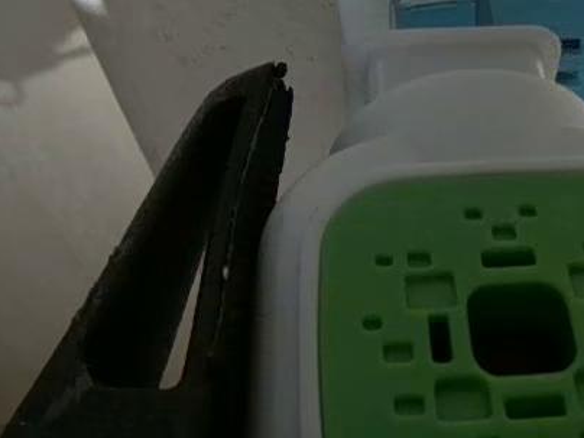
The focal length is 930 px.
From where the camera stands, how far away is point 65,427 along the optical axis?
0.256ft

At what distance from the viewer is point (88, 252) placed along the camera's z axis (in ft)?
4.133

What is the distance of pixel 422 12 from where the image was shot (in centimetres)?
15.4

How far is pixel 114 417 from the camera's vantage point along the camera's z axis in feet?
0.256

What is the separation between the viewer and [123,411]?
7.9cm
